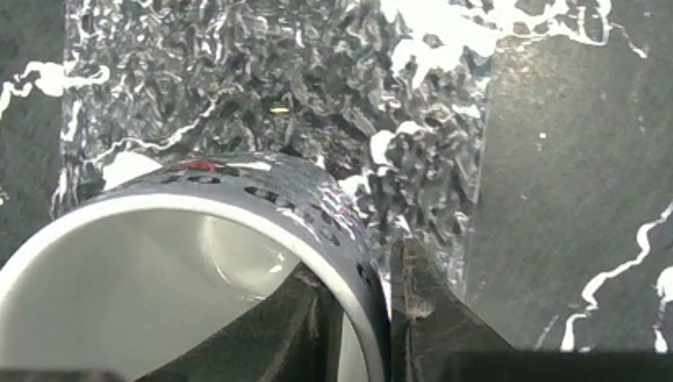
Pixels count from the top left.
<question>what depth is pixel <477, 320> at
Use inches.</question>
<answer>I'd say 3.8 inches.</answer>
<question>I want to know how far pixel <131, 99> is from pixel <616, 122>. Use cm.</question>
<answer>I'd say 14.0 centimeters.</answer>
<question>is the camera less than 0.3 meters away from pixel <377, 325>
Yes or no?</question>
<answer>yes</answer>
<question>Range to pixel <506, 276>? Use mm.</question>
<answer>Maybe 213 millimeters.</answer>
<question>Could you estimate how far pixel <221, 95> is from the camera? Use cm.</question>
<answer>Close to 20.2 centimeters.</answer>
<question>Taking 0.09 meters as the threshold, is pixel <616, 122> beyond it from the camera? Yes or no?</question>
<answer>yes</answer>
